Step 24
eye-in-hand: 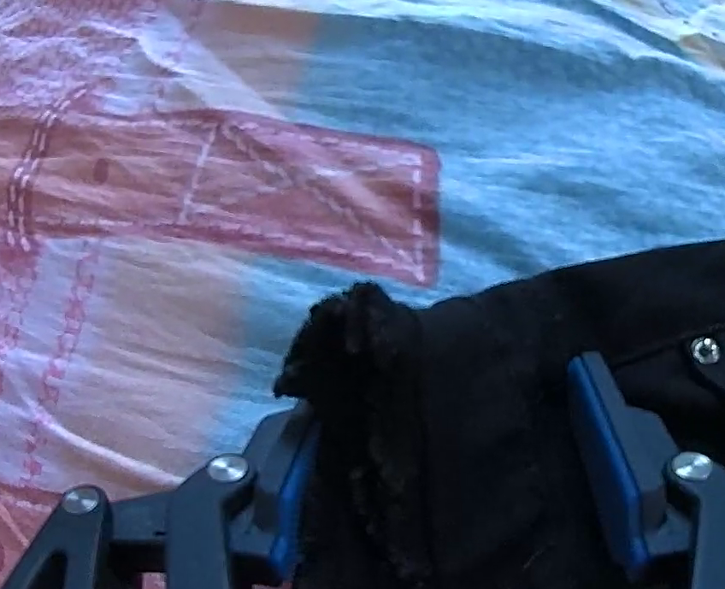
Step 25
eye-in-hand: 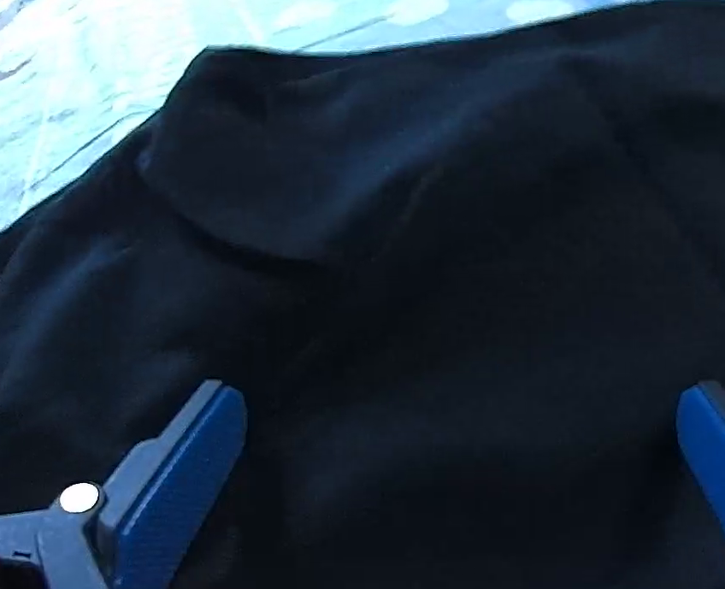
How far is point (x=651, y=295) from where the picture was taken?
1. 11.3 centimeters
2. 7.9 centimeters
1. 11.3 centimeters
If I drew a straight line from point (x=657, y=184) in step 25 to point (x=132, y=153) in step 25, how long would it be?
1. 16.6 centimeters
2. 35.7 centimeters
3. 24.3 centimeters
1. 16.6 centimeters
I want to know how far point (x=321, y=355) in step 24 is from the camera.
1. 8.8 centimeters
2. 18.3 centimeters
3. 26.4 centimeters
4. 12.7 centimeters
1. 8.8 centimeters
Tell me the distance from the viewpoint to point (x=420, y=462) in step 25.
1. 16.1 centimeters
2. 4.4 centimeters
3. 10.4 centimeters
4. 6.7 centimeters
3. 10.4 centimeters
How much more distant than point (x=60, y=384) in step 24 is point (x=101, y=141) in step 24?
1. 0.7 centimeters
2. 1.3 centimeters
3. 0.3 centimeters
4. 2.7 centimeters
4. 2.7 centimeters
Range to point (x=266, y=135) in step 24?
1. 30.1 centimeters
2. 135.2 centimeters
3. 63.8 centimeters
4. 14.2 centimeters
4. 14.2 centimeters
